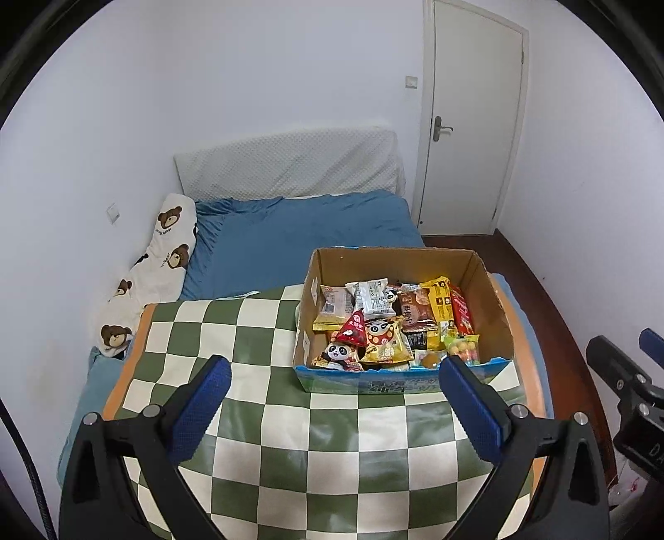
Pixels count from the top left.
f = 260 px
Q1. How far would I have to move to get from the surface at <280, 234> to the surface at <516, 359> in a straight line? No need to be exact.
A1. Approximately 117 centimetres.

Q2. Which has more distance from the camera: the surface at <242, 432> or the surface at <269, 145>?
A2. the surface at <269, 145>

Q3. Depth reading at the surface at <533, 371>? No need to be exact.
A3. 35 centimetres.

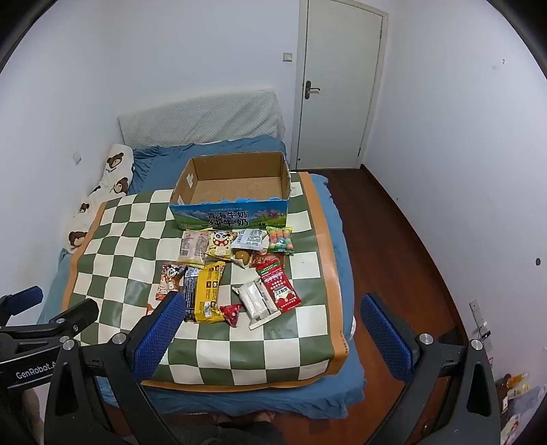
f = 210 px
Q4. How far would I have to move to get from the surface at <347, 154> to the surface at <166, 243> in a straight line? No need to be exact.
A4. Approximately 219 centimetres.

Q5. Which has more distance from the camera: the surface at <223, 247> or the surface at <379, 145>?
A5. the surface at <379, 145>

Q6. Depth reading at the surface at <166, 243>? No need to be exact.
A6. 58 centimetres.

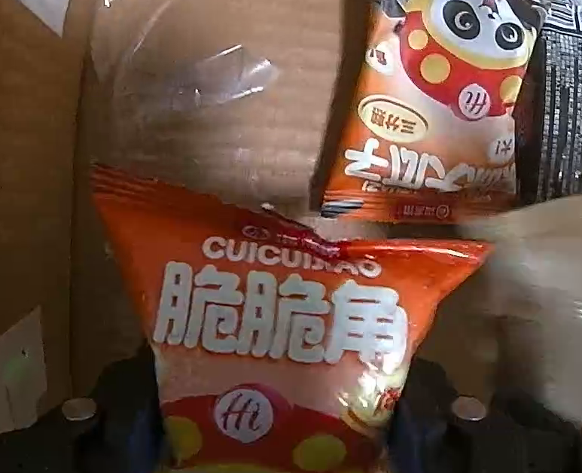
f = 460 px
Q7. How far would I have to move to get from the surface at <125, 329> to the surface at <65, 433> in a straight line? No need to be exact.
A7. Approximately 9 centimetres.

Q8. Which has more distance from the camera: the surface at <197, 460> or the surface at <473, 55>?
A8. the surface at <473, 55>

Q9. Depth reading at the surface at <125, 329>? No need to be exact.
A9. 15 centimetres.

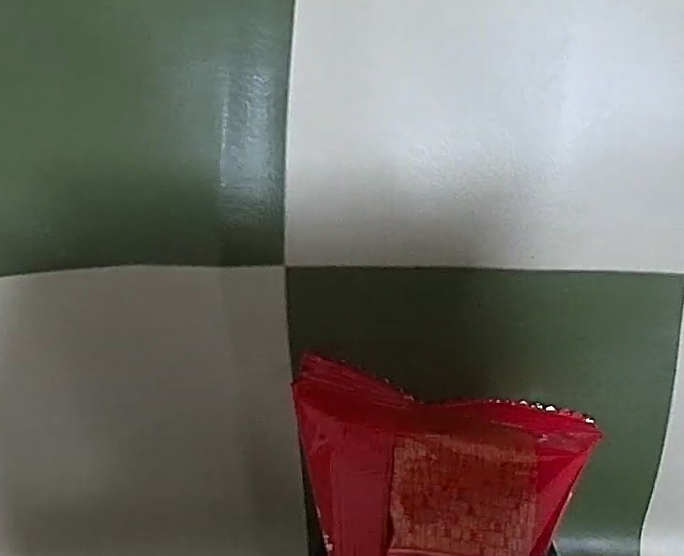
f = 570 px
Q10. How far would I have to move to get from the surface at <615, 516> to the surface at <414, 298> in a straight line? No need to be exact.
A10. Approximately 6 centimetres.

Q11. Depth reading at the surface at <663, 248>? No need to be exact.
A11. 10 centimetres.

